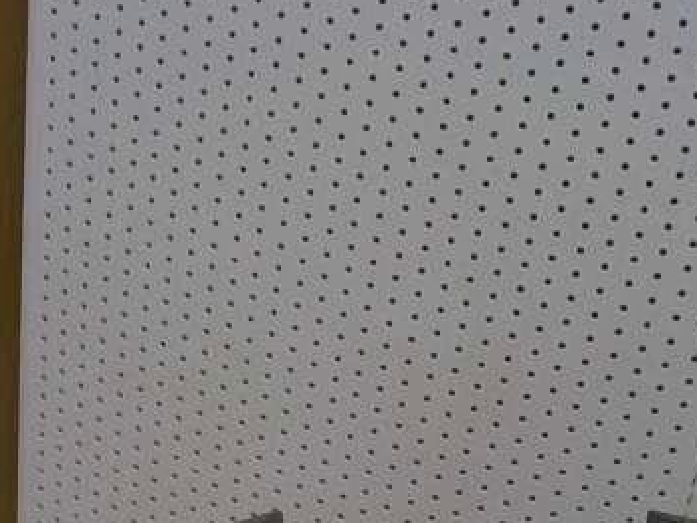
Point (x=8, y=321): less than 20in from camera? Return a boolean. False
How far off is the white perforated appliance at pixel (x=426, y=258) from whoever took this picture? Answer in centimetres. 51.7cm.
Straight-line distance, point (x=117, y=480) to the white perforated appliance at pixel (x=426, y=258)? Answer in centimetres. My estimate is 30.6cm.
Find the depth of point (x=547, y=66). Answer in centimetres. I'd say 47.9cm.
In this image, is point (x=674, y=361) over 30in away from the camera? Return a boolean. False
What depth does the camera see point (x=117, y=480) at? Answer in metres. About 0.616m from the camera.
